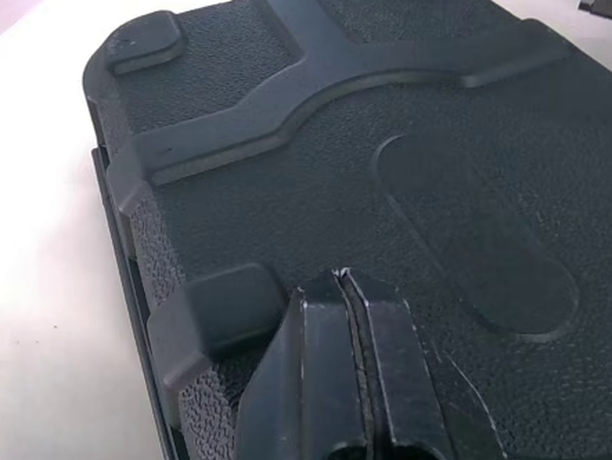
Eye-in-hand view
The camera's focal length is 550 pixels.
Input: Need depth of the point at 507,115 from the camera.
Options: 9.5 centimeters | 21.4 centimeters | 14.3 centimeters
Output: 14.3 centimeters
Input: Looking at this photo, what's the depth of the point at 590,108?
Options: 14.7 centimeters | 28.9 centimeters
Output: 14.7 centimeters
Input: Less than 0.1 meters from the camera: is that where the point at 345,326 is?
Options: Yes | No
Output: Yes
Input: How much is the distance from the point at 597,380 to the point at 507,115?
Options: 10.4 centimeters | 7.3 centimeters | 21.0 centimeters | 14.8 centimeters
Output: 7.3 centimeters
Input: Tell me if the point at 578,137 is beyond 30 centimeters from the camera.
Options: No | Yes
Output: No
